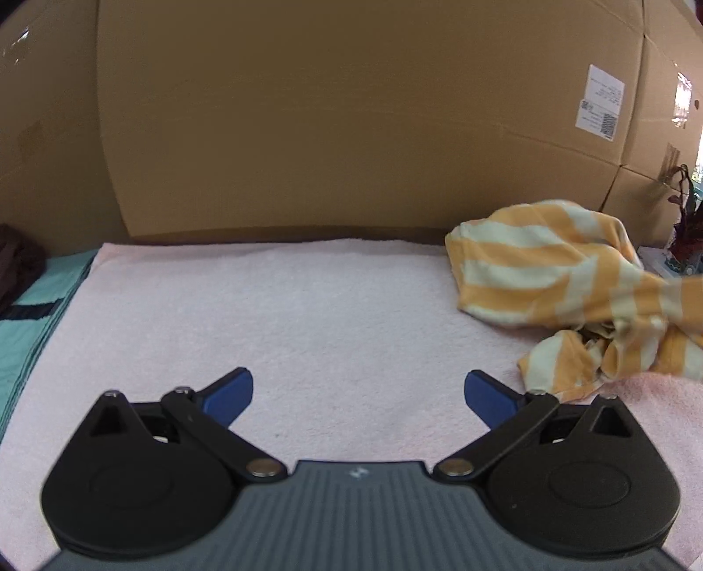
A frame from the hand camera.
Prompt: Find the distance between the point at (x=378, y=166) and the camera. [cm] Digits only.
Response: 32.3

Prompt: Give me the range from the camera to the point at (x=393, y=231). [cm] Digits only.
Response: 38.3

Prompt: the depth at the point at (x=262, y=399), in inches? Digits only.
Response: 8.2

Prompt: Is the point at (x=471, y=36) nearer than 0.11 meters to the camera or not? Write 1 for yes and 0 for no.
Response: 0

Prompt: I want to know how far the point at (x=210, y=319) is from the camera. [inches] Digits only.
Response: 10.5

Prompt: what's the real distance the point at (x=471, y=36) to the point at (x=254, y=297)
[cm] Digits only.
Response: 33.1

